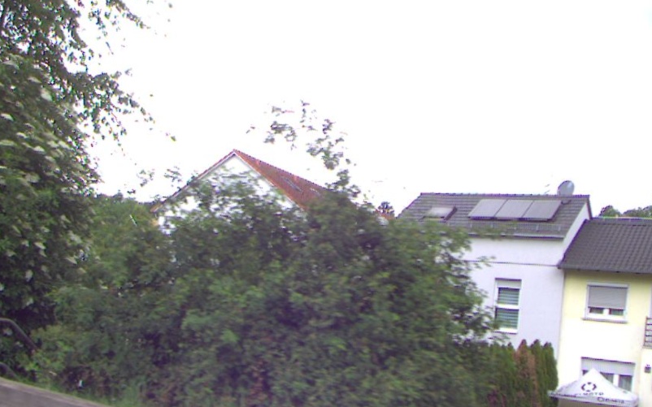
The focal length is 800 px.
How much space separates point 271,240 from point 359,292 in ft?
3.01

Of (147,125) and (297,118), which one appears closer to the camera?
(297,118)

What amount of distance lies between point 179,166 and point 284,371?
6.98 ft

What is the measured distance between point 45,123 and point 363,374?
7.43 m

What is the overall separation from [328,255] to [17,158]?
4.71 meters

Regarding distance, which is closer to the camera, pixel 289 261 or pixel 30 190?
pixel 289 261

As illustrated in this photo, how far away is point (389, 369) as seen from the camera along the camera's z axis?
618 cm

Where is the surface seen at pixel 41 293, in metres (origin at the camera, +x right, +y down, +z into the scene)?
(-3.76, 1.14, 10.35)

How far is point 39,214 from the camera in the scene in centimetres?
942

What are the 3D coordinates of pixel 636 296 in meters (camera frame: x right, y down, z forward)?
(11.63, 3.41, 30.47)

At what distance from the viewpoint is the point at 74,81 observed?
14.8 meters

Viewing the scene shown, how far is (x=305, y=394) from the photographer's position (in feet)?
19.2

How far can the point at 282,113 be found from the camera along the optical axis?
23.3 feet

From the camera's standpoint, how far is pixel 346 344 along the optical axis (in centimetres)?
624

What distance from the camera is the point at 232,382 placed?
21.0 ft

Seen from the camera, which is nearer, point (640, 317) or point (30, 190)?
point (30, 190)

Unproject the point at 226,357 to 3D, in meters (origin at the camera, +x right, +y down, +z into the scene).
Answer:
(-0.82, 1.23, 6.49)

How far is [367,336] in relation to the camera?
6344 mm

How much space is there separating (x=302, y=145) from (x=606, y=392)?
970 inches

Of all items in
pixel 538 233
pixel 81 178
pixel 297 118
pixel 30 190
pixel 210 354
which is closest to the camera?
pixel 210 354

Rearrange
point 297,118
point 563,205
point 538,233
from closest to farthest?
1. point 297,118
2. point 538,233
3. point 563,205

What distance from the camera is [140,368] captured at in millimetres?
7756

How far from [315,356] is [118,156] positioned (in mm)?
9305
